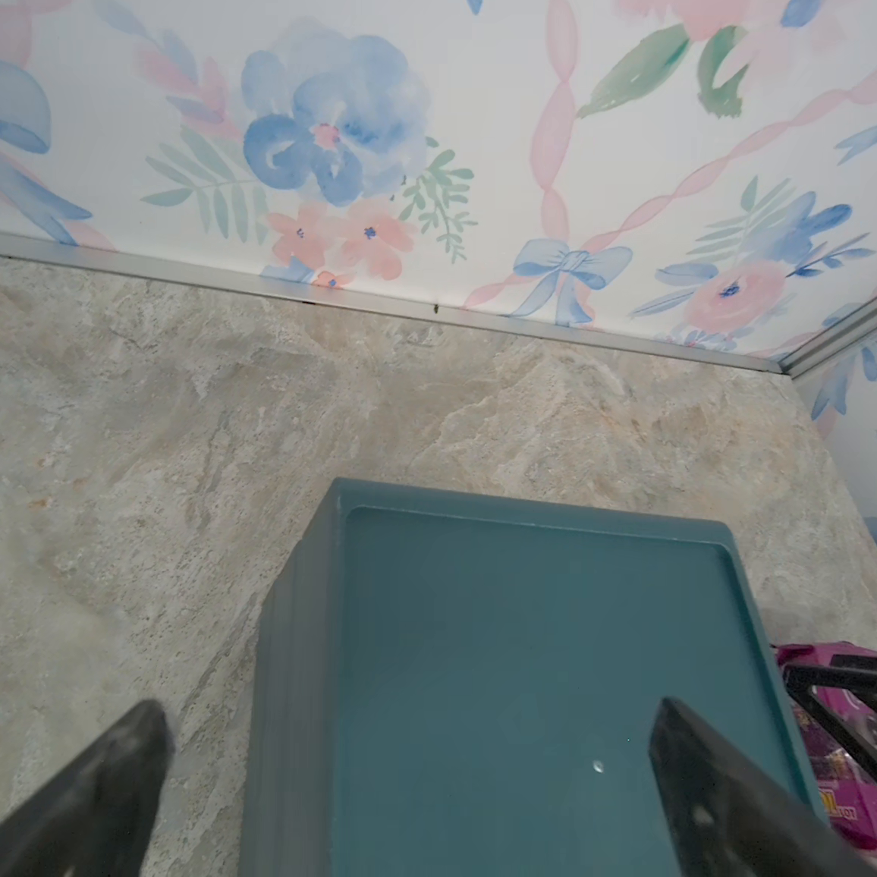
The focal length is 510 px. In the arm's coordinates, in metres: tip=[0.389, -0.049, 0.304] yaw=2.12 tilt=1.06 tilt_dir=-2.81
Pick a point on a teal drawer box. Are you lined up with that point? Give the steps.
Teal drawer box: pixel (481, 638)
Going straight down, the gripper lands at: (330, 735)
Gap right in the picture ≈ 0.053 m
Gap up in the picture ≈ 0.029 m
Picture right, in the arm's axes = (cos(yaw), sin(yaw)) = (cos(2.12), sin(2.12)) = (-0.522, 0.853)
Picture up, in the arm's axes = (-sin(yaw), cos(yaw)) = (-0.853, -0.522)
Move = gap right × picture right + gap up × picture up = 0.053 × (-0.522, 0.853) + 0.029 × (-0.853, -0.522) = (-0.052, 0.030) m
Goal = tip + move = (0.389, -0.049) + (-0.052, 0.030) = (0.337, -0.019) m
Distance to move = √((-0.052)² + 0.030²) = 0.060 m
Lined up (within 0.02 m)? 0.060 ≥ 0.02, so no
